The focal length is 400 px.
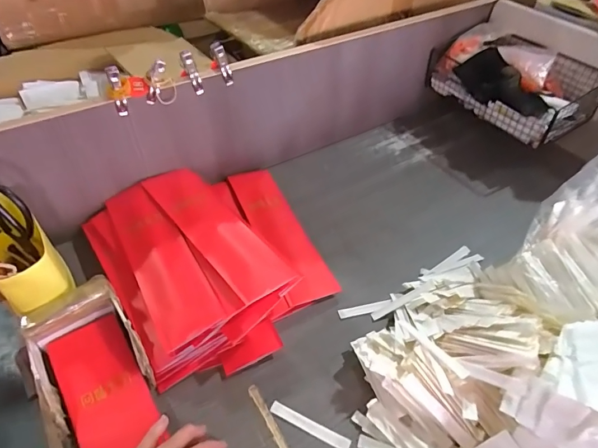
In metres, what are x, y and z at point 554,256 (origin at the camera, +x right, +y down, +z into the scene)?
(0.308, 0.040, 0.488)

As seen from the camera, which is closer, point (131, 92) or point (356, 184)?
point (131, 92)

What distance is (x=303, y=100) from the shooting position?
0.672 metres

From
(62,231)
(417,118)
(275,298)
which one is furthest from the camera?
(417,118)

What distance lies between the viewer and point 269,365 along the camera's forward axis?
1.577 ft

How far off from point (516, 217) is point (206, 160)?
511 mm

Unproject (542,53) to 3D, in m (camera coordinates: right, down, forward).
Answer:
(0.435, -0.305, 0.722)

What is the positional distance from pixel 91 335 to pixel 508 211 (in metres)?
0.643

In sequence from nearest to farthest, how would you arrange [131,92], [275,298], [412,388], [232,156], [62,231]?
[412,388] < [275,298] < [131,92] < [62,231] < [232,156]

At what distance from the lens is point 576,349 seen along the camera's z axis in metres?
0.386

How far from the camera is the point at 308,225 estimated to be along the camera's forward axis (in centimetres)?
65.1

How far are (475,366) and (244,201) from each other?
15.75 inches

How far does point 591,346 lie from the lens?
15.07 inches

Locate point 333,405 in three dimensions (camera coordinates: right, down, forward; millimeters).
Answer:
(39, 205, 451)

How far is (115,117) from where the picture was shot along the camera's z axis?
0.522 m

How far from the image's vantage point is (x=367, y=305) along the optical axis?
0.542 m

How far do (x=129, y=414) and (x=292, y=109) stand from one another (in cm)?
50.0

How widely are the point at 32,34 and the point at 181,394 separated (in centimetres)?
99.6

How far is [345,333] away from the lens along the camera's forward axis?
20.29 inches

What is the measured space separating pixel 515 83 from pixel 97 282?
731 millimetres

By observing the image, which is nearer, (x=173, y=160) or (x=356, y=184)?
(x=173, y=160)

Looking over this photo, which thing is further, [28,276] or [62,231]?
[62,231]

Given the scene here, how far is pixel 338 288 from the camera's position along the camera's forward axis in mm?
554
